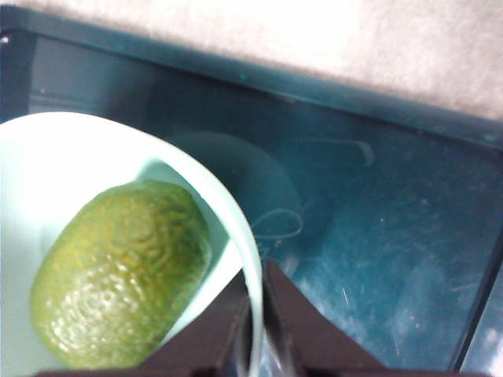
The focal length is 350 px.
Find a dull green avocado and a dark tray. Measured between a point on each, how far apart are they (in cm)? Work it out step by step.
Dull green avocado: pixel (118, 275), depth ≈ 10.9 cm
Dark tray: pixel (377, 196), depth ≈ 14.3 cm
Gap in the image plane ≈ 9.4 cm
Depth gap = 14.3 - 10.9 = 3.4 cm
Straight-line distance = √(gap in the image plane² + depth gap²) = √(9.4² + 3.4²) = 10.0 cm
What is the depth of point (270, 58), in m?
0.147
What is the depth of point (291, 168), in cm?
14.8
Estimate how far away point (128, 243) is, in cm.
11.3
